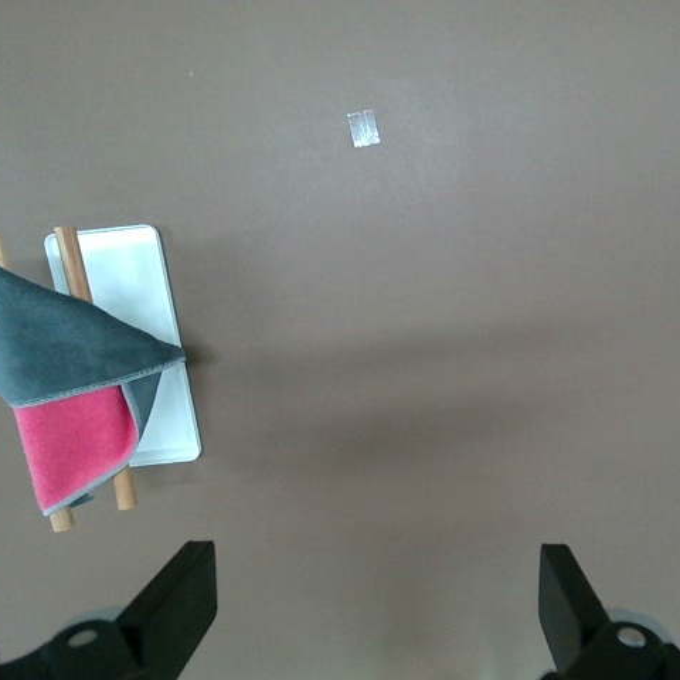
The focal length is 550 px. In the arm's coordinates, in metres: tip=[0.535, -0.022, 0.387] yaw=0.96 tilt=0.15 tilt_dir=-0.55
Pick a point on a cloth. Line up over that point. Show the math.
Cloth: pixel (75, 371)
Where the gripper would land: (400, 314)
Error right in the picture ≈ -0.253 m
Error up in the picture ≈ -0.016 m
Picture right, in the arm's axes = (cos(yaw), sin(yaw)) = (cos(0.96), sin(0.96)) = (0.574, 0.819)
Picture up, in the arm's axes = (-sin(yaw), cos(yaw)) = (-0.819, 0.574)
Move = error right * picture right + error up * picture up = -0.253 * (0.574, 0.819) + (-0.016) * (-0.819, 0.574) = (-0.132, -0.216) m
Goal = tip + move = (0.535, -0.022) + (-0.132, -0.216) = (0.403, -0.238) m
Length of the move = sqrt((-0.132)^2 + (-0.216)^2) = 0.253 m
Lined up already (within 0.02 m)? 0.253 >= 0.02, so no
